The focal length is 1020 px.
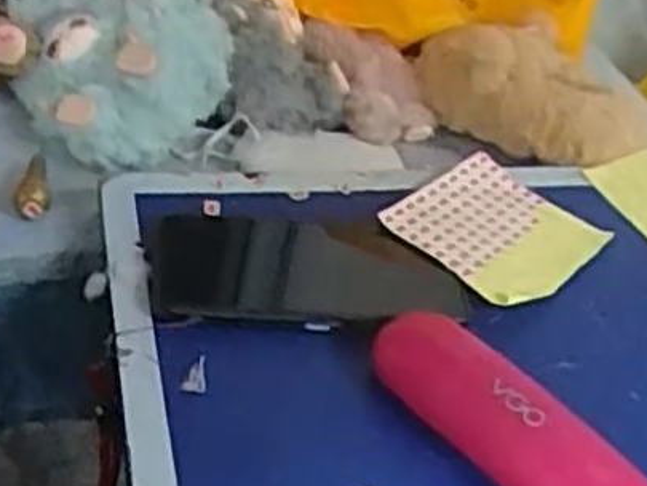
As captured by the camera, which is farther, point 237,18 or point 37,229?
point 237,18

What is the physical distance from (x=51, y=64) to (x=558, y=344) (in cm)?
35.4

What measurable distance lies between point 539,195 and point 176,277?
247 millimetres

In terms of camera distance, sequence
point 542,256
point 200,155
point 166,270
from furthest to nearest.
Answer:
point 200,155 → point 542,256 → point 166,270

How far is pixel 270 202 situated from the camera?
23.26 inches

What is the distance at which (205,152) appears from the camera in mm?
660

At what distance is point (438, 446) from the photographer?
18.53 inches

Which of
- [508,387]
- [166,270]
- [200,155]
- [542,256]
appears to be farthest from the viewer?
[200,155]

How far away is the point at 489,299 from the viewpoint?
553mm

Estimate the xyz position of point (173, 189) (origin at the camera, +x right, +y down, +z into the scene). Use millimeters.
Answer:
(-86, -31, 581)

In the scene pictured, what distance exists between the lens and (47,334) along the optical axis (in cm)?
59.6

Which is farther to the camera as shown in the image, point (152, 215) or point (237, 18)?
point (237, 18)

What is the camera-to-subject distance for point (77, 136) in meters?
0.61

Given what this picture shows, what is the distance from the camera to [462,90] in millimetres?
661

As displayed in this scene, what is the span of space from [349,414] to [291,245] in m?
0.11

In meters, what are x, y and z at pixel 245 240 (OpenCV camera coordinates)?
(-0.042, -0.001, 0.546)

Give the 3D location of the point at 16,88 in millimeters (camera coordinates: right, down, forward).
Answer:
(-199, -100, 651)

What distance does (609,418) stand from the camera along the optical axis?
518 millimetres

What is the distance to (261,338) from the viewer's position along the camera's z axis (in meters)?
0.51

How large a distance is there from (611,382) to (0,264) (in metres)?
0.34

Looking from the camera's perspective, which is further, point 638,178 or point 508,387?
point 638,178

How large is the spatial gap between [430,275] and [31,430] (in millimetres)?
281

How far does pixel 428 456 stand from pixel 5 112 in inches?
14.22
